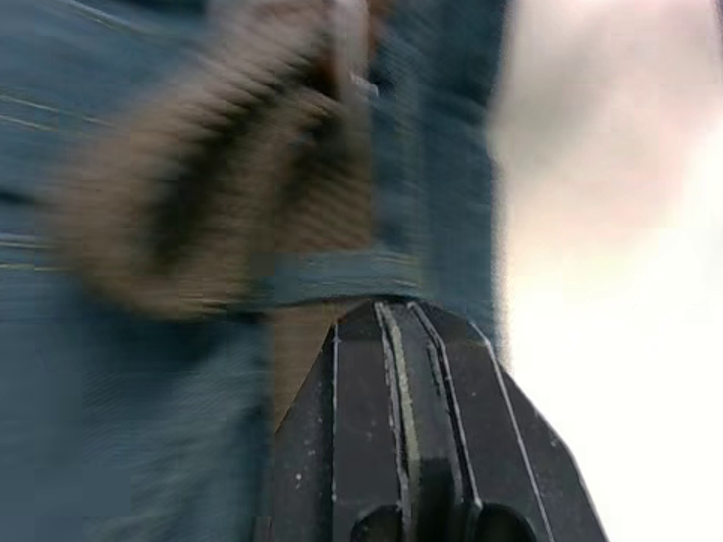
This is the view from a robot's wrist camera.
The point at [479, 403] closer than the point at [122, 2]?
yes

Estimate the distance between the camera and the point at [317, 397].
Maybe 2.6in.

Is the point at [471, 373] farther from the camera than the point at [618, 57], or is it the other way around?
My answer is the point at [618, 57].

